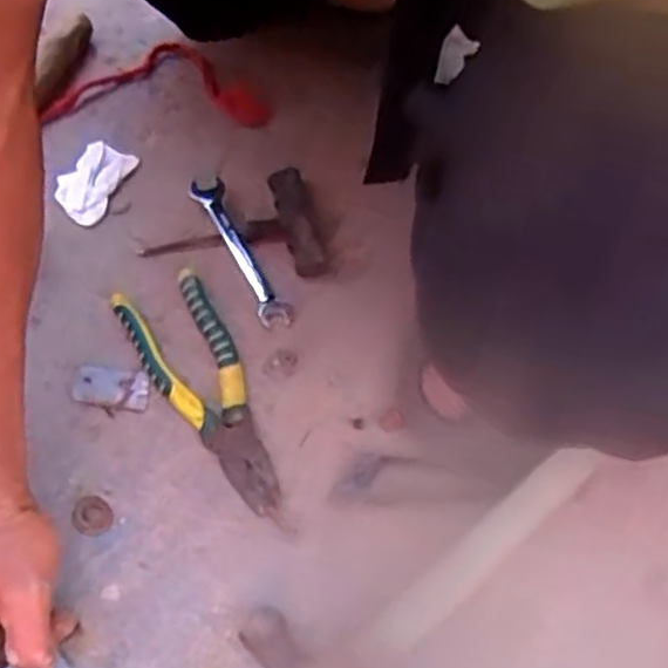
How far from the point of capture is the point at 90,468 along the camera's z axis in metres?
0.55

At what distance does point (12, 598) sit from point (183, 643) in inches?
5.04

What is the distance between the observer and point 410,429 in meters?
0.58

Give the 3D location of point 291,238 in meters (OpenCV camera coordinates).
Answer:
(-0.037, -0.077, 0.679)

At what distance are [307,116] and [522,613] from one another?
0.45 meters

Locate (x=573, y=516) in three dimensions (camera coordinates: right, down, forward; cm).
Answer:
(15.7, 12.3, 57.3)

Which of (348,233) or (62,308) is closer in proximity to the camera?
(62,308)

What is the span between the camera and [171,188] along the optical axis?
0.69 m

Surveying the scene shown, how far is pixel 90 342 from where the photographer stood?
0.60 meters

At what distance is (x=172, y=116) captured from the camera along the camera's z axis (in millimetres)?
732

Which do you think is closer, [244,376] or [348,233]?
[244,376]

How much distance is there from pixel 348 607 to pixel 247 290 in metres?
0.25

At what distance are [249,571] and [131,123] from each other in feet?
1.33

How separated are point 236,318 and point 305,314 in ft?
0.18

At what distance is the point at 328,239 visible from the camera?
2.234 feet

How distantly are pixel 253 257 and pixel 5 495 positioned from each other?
0.971ft

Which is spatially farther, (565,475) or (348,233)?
(348,233)

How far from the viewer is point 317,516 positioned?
550mm

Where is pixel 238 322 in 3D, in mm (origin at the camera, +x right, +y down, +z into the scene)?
(-73, -8, 622)

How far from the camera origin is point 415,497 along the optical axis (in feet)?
1.83

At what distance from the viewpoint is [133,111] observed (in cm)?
72.3
